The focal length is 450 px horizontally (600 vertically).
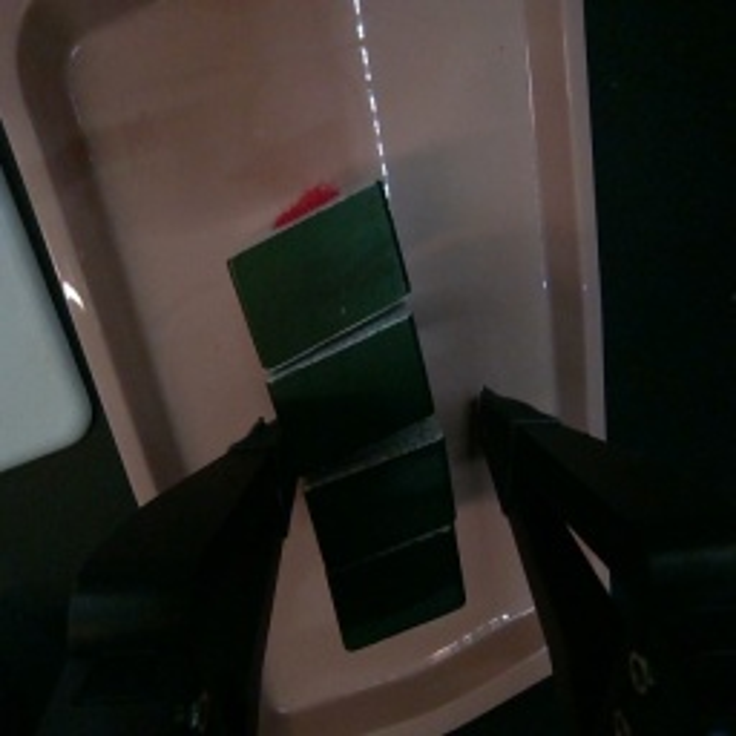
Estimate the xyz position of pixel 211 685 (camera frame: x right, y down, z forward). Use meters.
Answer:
(-0.028, 0.041, 0.077)

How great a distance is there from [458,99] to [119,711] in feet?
0.453

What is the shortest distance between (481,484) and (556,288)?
60 millimetres

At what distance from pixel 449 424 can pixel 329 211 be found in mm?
78

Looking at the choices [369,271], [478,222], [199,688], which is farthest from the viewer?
[478,222]

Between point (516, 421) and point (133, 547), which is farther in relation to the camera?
point (516, 421)

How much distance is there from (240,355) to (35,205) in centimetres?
6.0

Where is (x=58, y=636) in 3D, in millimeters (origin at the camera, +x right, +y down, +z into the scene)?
(-110, 71, 157)

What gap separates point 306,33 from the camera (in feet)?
0.412

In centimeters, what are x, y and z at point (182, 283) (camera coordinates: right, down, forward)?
(-5.7, -1.9, 13.5)

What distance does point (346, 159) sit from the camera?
13.5 centimetres

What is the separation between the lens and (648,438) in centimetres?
18.0

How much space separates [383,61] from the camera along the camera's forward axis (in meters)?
0.131

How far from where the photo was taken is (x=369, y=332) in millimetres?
119

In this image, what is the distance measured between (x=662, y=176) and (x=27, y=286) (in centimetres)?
20.5

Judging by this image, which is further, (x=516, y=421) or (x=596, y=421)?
(x=596, y=421)

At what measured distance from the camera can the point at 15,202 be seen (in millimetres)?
123

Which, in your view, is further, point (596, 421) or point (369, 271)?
point (596, 421)

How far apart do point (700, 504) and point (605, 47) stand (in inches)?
4.53

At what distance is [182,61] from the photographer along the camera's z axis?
0.122 meters

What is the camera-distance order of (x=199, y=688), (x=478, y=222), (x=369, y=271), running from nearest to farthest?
(x=199, y=688) → (x=369, y=271) → (x=478, y=222)

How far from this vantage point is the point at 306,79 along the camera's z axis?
0.421ft

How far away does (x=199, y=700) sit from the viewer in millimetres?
71
